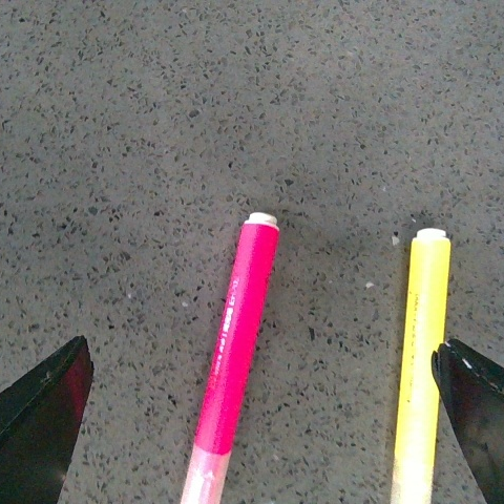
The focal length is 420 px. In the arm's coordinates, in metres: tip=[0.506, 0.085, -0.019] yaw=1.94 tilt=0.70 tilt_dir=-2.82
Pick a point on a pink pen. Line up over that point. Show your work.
Pink pen: pixel (240, 340)
Spot straight below the gripper: (233, 343)
Error right in the picture ≈ 0.004 m
Error up in the picture ≈ 0.001 m
Picture right, in the arm's axes = (cos(yaw), sin(yaw)) = (cos(1.94), sin(1.94)) = (-0.361, 0.933)
Picture up, in the arm's axes = (-sin(yaw), cos(yaw)) = (-0.933, -0.361)
Move = error right * picture right + error up * picture up = 0.004 * (-0.361, 0.933) + 0.001 * (-0.933, -0.361) = (-0.002, 0.003) m
New position = tip + move = (0.506, 0.085) + (-0.002, 0.003) = (0.504, 0.088) m
Length of the move = sqrt((-0.002)^2 + 0.003^2) = 0.004 m
Already lined up (within 0.02 m)? 0.004 < 0.02, so yes
